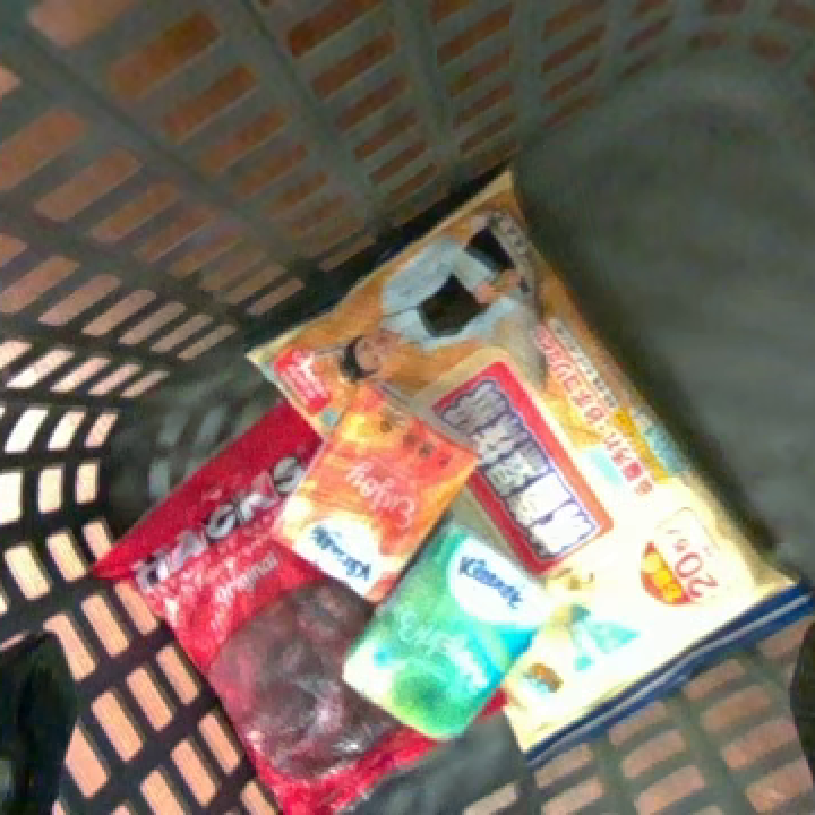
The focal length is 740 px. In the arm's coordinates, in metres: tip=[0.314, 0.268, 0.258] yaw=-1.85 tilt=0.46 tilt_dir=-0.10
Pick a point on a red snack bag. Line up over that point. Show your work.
Red snack bag: pixel (268, 623)
Spot straight below the gripper: (482, 488)
Error right in the picture ≈ -0.087 m
Error up in the picture ≈ -0.056 m
Picture right, in the arm's axes = (cos(yaw), sin(yaw)) = (cos(-1.85), sin(-1.85)) = (-0.276, -0.961)
Picture up, in the arm's axes = (-sin(yaw), cos(yaw)) = (0.961, -0.276)
Move = error right × picture right + error up × picture up = -0.087 × (-0.276, -0.961) + (-0.056) × (0.961, -0.276) = (-0.030, 0.099) m
Target = tip + move = (0.314, 0.268) + (-0.030, 0.099) = (0.284, 0.367) m
Length of the move = √((-0.030)² + 0.099²) = 0.103 m
Already lined up (within 0.02 m)? 0.103 ≥ 0.02, so no
